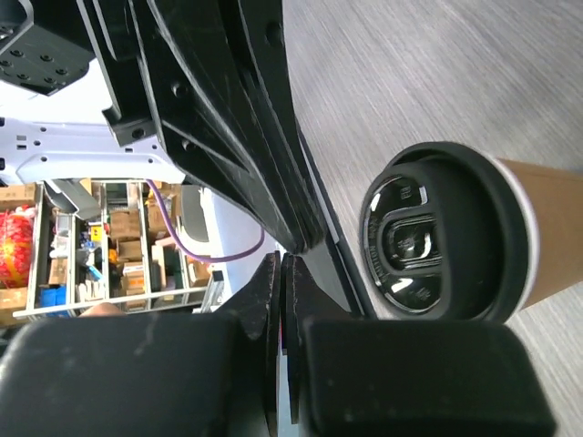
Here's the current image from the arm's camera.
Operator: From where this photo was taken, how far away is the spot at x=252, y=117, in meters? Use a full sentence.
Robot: Relative to the camera, the spot at x=252, y=117 sits at a depth of 0.127 meters.
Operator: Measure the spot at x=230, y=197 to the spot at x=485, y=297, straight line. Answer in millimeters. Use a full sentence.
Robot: From the spot at x=230, y=197 to the spot at x=485, y=297 it is 112 millimeters.
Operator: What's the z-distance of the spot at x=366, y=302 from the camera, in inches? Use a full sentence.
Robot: The spot at x=366, y=302 appears at a camera distance of 15.1 inches.
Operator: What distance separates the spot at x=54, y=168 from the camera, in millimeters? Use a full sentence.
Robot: The distance between the lens and the spot at x=54, y=168 is 391 millimeters.
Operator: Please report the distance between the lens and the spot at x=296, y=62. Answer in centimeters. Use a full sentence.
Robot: The spot at x=296, y=62 has a depth from the camera of 48.2 centimeters.
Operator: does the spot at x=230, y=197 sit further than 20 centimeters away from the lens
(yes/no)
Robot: No
